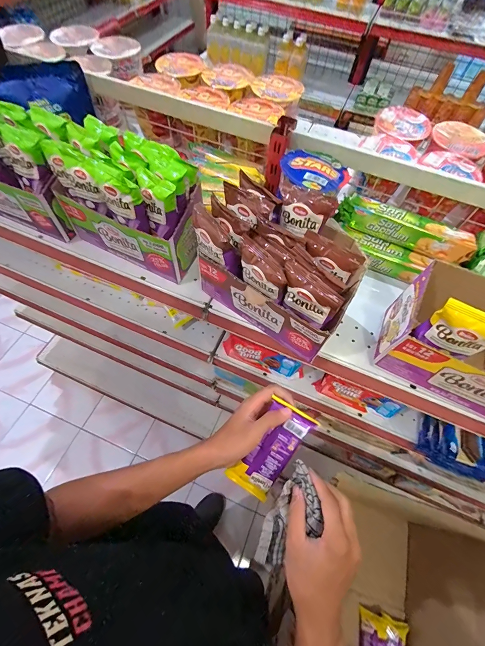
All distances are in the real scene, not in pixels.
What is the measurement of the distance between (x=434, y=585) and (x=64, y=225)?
1145 millimetres

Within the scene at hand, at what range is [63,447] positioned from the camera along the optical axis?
1337mm

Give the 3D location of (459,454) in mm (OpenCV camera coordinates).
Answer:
(367, 222, 486)

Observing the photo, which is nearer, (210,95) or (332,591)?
(332,591)

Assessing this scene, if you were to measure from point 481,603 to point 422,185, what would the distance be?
33.38 inches

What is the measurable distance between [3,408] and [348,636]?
1.58 metres

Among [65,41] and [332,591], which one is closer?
[332,591]

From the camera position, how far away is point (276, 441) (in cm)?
39.6

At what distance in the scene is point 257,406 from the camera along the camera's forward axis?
1.320 ft

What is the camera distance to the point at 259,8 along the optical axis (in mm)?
1503

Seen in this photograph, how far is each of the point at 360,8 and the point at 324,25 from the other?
0.21 metres

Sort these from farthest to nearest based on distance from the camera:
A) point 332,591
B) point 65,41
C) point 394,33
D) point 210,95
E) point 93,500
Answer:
point 394,33, point 65,41, point 210,95, point 93,500, point 332,591

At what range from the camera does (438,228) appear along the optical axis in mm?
471

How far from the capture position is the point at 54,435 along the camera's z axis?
4.415ft

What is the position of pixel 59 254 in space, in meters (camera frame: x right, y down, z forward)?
(-0.333, -0.125, 0.525)

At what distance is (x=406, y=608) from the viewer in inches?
29.60

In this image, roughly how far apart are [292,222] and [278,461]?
32.6 centimetres

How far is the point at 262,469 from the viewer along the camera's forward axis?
0.41 m

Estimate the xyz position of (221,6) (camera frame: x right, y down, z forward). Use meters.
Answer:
(-0.107, -1.640, 1.490)

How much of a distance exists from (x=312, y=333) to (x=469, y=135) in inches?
21.11

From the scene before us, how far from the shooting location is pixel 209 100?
570 mm

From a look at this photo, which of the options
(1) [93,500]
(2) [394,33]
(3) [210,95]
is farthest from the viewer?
(2) [394,33]

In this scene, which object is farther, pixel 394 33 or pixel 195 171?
pixel 394 33
